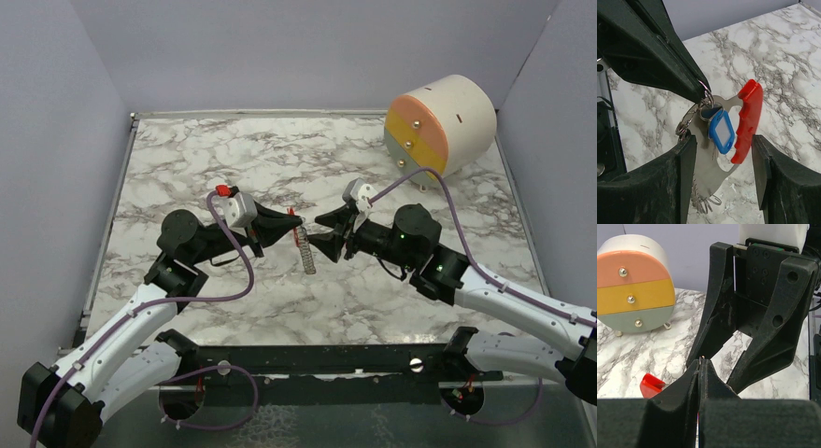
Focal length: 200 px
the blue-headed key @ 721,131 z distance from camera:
15.2cm
